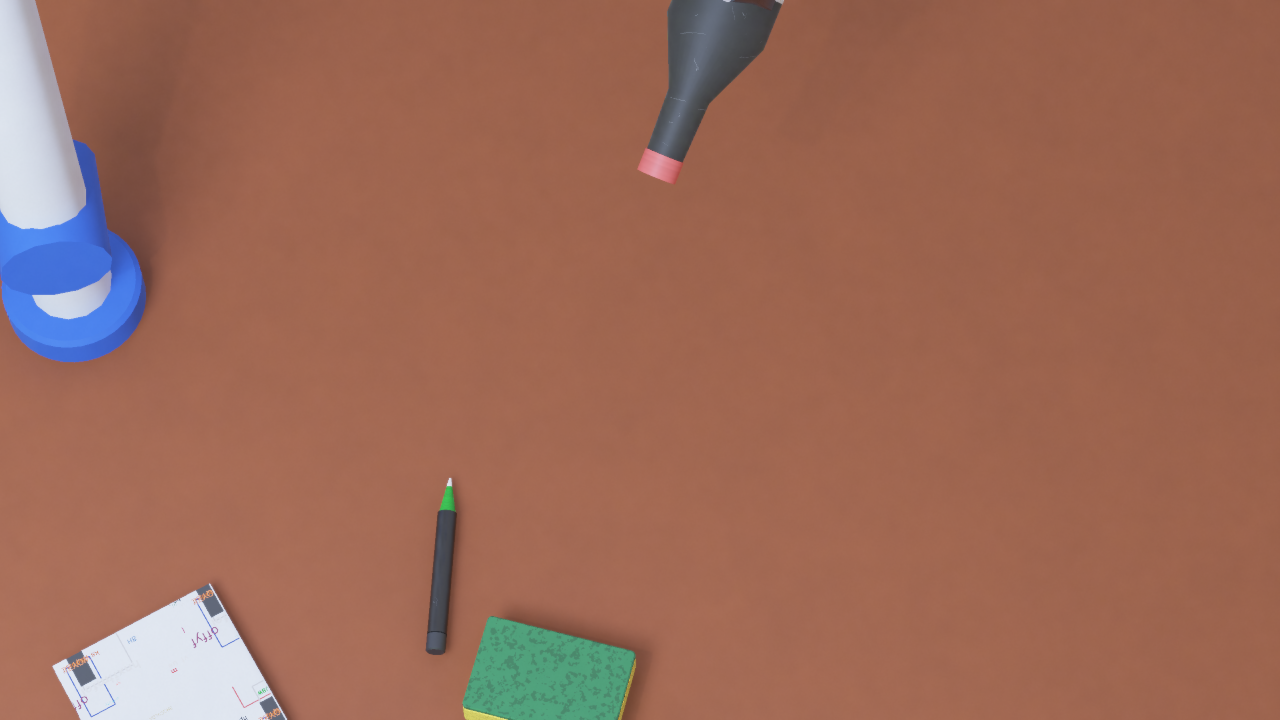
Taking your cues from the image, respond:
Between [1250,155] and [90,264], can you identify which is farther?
[1250,155]

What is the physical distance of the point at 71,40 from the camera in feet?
8.849

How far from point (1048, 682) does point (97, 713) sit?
714mm

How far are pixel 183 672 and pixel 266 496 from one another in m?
0.159

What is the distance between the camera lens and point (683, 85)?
237.0 centimetres

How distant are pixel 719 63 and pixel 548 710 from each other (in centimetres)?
49.4

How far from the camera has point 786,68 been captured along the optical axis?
2.690 metres

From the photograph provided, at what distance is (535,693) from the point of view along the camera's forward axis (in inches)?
95.48

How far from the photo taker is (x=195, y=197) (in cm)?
263.6

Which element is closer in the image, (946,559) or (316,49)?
(946,559)

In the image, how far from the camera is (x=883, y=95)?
2679 mm

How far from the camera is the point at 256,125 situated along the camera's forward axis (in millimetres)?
2664

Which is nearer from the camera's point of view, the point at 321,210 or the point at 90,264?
the point at 90,264

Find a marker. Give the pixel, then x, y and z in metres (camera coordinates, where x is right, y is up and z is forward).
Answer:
(442, 574), at (-0.150, -0.163, 2.483)

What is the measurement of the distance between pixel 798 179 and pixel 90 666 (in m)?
0.687

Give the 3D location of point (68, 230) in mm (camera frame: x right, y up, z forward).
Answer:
(-423, 96, 2415)

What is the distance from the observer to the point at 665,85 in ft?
8.799

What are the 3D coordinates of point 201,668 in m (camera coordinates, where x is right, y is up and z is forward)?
(-0.329, -0.232, 2.451)
